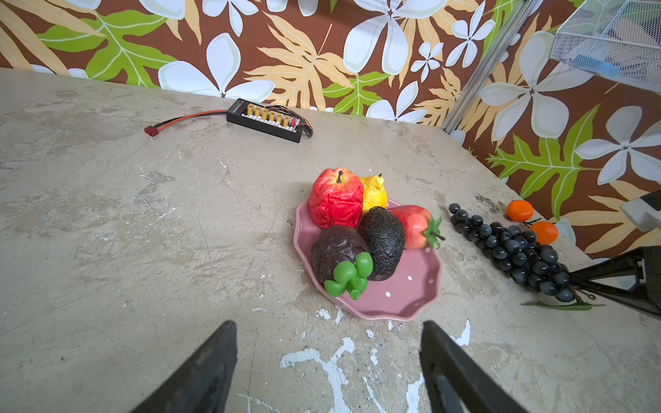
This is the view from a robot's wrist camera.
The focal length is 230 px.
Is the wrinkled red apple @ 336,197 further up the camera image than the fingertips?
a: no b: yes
b
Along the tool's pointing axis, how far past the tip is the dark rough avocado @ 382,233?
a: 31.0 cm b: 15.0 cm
b
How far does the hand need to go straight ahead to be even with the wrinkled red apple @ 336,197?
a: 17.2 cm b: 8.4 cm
a
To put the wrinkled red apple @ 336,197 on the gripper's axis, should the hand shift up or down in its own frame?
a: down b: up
a
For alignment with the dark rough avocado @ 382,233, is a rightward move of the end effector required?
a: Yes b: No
a
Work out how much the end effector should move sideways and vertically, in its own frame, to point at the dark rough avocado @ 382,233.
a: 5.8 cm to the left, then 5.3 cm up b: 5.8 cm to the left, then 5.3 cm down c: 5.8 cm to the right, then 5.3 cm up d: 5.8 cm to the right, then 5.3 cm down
d
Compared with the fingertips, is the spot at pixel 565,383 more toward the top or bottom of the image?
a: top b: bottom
b
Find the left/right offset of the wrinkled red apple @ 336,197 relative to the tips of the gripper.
0.8 cm to the right.
